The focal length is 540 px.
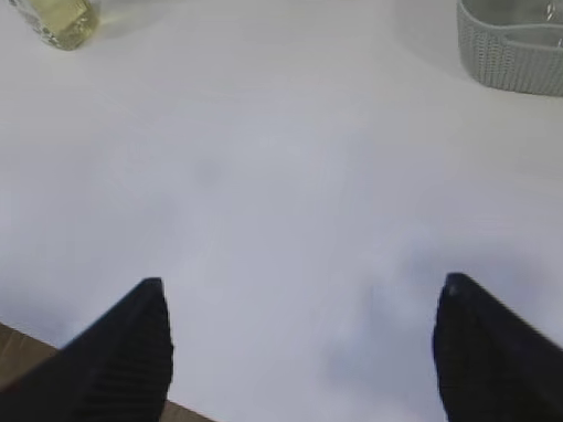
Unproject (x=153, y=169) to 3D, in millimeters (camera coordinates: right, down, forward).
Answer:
(-122, -40, 524)

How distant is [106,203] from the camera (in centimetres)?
51.9

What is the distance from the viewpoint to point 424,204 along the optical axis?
1.477 ft

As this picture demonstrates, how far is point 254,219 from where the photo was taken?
0.478m

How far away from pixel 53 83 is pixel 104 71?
2.32 inches

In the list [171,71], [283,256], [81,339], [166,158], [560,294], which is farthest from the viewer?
[171,71]

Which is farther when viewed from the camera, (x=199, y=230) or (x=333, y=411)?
(x=199, y=230)

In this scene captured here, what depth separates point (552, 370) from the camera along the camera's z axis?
0.080 m

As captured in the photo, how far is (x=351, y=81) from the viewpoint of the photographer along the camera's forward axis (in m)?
0.519

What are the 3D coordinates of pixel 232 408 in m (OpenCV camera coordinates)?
(-0.036, 0.145, 0.414)

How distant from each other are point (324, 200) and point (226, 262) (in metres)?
0.099

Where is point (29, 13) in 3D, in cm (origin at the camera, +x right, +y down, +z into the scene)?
(-26.5, -20.8, 57.5)

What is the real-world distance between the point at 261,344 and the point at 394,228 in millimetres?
142

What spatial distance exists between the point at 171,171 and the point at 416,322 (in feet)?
0.859

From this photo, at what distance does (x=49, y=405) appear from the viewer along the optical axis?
75mm

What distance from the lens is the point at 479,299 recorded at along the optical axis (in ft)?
0.337

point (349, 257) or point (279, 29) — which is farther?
point (279, 29)

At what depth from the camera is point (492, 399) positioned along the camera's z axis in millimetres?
90

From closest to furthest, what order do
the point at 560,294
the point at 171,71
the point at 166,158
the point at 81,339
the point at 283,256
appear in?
the point at 81,339 → the point at 560,294 → the point at 283,256 → the point at 166,158 → the point at 171,71

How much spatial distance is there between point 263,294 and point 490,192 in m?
0.205

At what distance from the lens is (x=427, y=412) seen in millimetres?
386

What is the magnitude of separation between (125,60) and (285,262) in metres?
0.305

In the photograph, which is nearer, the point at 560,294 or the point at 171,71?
the point at 560,294
